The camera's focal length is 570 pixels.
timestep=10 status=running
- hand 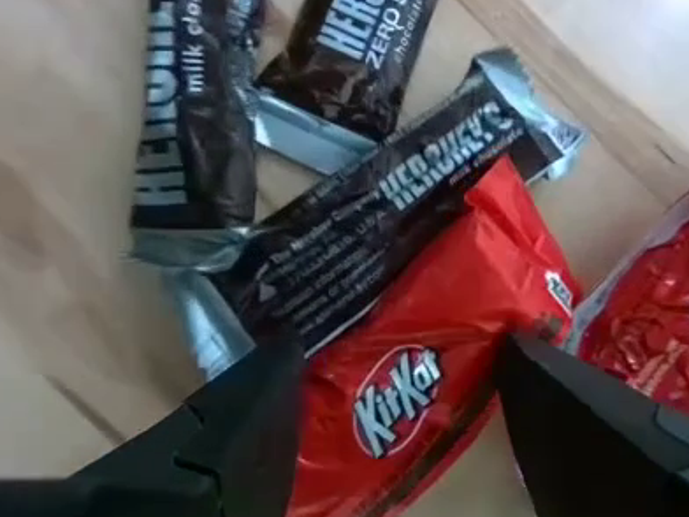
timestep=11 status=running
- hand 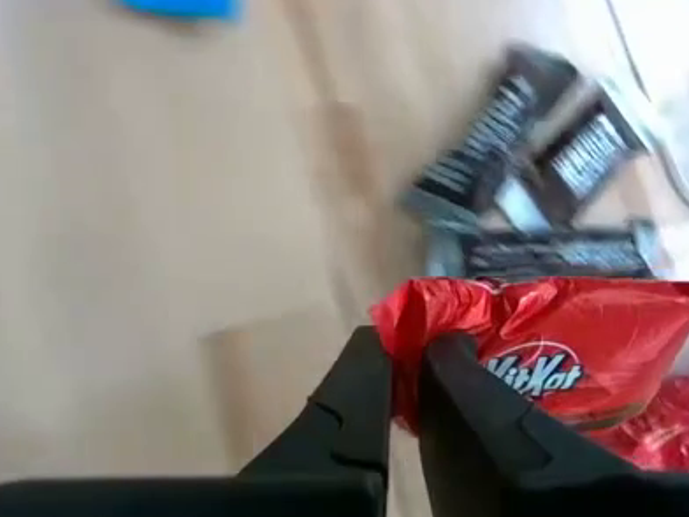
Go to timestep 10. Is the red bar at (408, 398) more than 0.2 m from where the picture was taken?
no
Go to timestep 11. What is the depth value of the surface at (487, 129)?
approx. 0.188 m
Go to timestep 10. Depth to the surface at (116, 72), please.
approx. 0.121 m
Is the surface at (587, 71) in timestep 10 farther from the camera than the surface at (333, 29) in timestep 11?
no
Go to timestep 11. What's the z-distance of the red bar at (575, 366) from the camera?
approx. 0.113 m
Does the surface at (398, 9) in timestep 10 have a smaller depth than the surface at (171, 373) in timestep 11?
yes
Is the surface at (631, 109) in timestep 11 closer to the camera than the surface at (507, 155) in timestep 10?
no
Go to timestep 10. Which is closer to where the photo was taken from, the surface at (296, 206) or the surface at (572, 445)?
the surface at (572, 445)
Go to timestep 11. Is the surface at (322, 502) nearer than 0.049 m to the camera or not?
yes
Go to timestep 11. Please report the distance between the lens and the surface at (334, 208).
approx. 0.184 m
